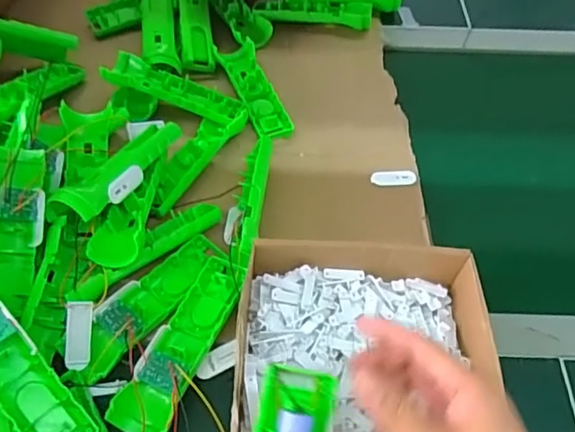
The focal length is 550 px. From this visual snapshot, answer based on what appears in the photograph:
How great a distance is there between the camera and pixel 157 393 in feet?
1.481

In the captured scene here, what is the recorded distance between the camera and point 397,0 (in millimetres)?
790

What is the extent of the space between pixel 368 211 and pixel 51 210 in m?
0.310

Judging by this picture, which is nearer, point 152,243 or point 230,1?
point 152,243

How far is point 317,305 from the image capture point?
0.477 metres

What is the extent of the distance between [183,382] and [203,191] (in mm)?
228

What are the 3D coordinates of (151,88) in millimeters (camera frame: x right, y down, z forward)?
(-160, -150, 651)

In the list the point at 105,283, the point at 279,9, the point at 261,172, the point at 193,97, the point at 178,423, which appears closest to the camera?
the point at 178,423

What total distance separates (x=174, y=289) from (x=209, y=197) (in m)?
0.126

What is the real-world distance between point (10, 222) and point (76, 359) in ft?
0.420

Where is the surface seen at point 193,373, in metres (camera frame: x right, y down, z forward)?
(-0.076, 0.128, 0.449)

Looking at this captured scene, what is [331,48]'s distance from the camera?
758 mm

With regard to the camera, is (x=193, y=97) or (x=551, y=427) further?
(x=193, y=97)

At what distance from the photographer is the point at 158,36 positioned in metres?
0.713

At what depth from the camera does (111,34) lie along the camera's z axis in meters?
0.771

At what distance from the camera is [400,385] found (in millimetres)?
356

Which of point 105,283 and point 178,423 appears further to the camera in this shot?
point 105,283

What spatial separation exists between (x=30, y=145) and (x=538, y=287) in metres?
0.607

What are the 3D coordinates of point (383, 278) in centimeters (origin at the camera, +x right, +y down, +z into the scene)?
(8.7, 5.6, 49.9)

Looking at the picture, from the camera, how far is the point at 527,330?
20.00 inches

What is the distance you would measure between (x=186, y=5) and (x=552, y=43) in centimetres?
52.5

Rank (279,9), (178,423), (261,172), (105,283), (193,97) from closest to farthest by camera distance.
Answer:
1. (178,423)
2. (105,283)
3. (261,172)
4. (193,97)
5. (279,9)

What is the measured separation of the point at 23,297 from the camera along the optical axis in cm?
47.7
